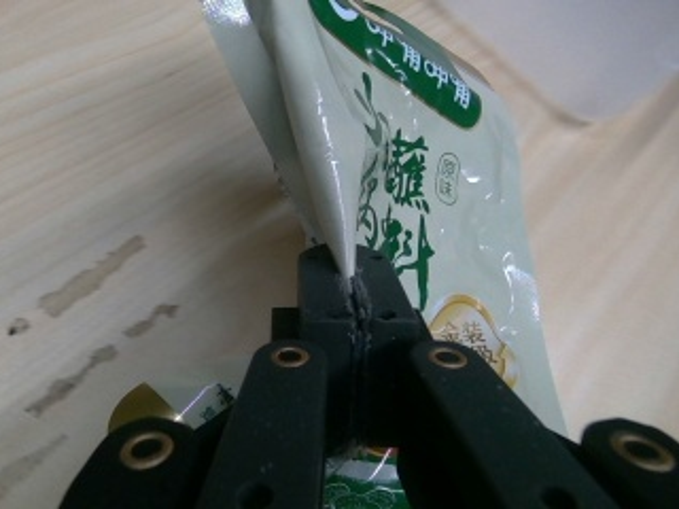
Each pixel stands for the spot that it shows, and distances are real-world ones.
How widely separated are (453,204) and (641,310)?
0.408ft

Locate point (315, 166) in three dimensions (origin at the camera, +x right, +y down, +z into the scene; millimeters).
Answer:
(-5, -18, 94)

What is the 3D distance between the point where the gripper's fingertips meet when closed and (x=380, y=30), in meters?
0.068

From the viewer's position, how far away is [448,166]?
5.95 inches

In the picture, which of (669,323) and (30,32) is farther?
(669,323)

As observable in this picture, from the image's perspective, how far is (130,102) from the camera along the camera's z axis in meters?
0.178

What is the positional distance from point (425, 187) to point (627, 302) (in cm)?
13.3

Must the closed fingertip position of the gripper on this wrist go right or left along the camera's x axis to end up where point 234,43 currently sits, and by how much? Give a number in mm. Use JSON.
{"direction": "left", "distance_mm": 21}

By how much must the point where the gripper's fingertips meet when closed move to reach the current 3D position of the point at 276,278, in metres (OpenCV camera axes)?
(-0.023, 0.001, 0.054)

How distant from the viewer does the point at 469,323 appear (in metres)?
0.149

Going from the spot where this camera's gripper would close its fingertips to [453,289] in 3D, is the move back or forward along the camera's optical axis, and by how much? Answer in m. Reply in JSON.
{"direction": "forward", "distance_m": 0.032}

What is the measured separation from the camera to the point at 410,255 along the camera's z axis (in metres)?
0.132

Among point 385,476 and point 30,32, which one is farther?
point 30,32

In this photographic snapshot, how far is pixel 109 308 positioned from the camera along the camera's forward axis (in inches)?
5.67

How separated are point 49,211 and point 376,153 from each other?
11.4 cm

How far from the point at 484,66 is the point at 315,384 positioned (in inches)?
9.41

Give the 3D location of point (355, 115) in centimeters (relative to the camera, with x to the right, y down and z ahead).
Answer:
(0.4, -3.4, 11.2)

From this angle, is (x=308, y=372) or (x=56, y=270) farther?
(x=56, y=270)

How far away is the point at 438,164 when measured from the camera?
14.6 cm

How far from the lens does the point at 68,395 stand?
0.130m

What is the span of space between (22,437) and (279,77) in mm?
121

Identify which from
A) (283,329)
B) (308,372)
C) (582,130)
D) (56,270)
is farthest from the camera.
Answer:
(582,130)

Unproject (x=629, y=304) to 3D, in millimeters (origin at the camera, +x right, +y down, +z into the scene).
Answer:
(128, 22, 216)

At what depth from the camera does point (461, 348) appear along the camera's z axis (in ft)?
0.256

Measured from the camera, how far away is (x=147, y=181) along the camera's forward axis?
16.7 centimetres

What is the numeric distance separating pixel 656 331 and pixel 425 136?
0.496ft

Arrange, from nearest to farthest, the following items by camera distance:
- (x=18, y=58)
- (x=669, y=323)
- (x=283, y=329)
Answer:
(x=283, y=329) < (x=18, y=58) < (x=669, y=323)
